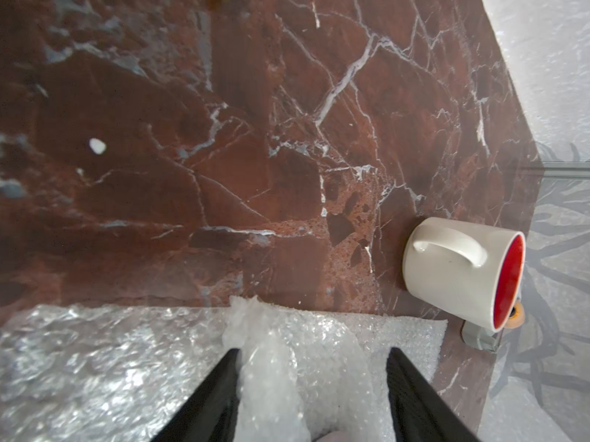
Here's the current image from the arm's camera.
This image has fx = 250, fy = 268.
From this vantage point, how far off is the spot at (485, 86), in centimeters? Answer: Close to 29.2 centimeters.
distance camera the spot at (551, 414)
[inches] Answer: Close to 20.8 inches.
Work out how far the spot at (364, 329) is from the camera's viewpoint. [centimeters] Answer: It's roughly 22.6 centimeters from the lens.
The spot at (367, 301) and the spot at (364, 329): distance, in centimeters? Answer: Roughly 2.6 centimeters.
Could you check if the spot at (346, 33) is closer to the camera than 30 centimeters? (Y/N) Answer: Y
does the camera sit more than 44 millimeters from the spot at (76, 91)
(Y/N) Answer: Y
